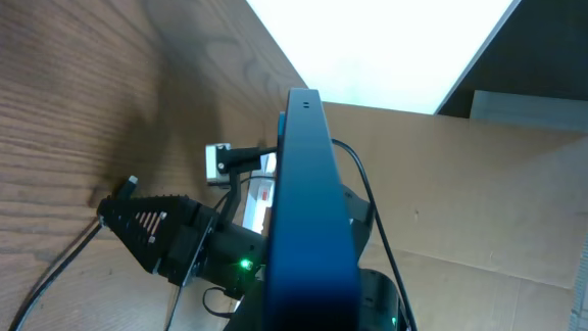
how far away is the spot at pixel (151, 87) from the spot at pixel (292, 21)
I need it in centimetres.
29.9
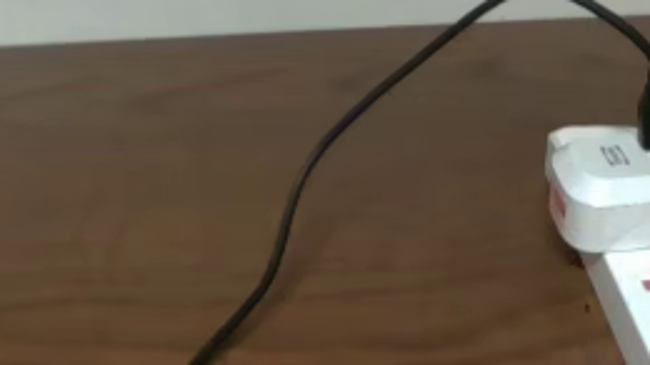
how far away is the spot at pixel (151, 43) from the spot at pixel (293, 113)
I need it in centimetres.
17.1
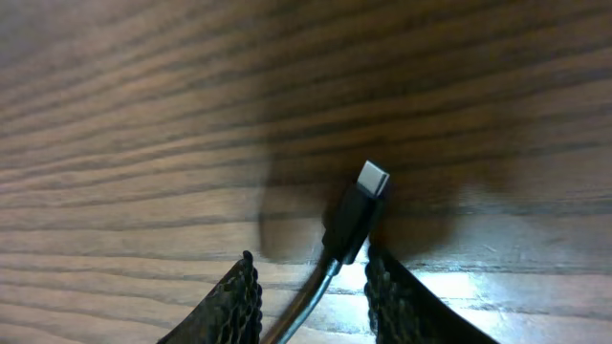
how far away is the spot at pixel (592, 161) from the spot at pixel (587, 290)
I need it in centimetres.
3.6
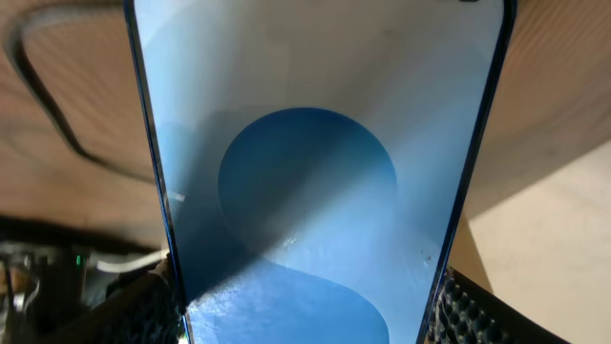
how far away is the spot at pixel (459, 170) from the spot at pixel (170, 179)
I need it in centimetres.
7.0
